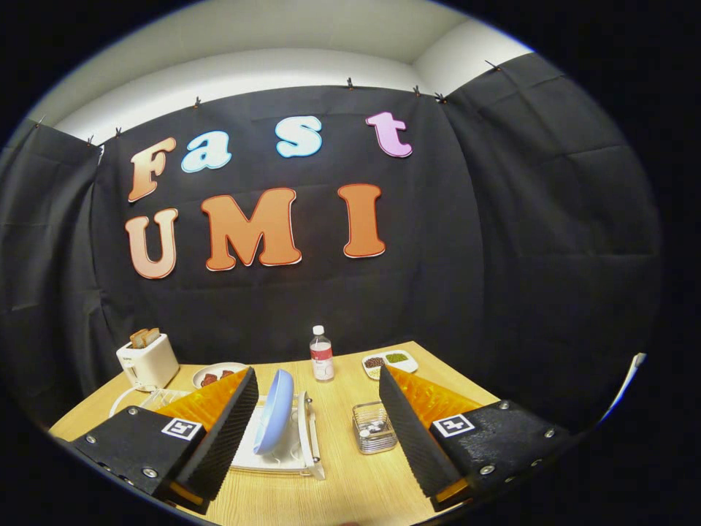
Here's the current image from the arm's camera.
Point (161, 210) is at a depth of 27 in.
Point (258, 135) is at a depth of 30 in.
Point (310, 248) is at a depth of 32 in.
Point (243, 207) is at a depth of 30 in.
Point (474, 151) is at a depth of 33 in.
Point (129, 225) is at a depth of 26 in.
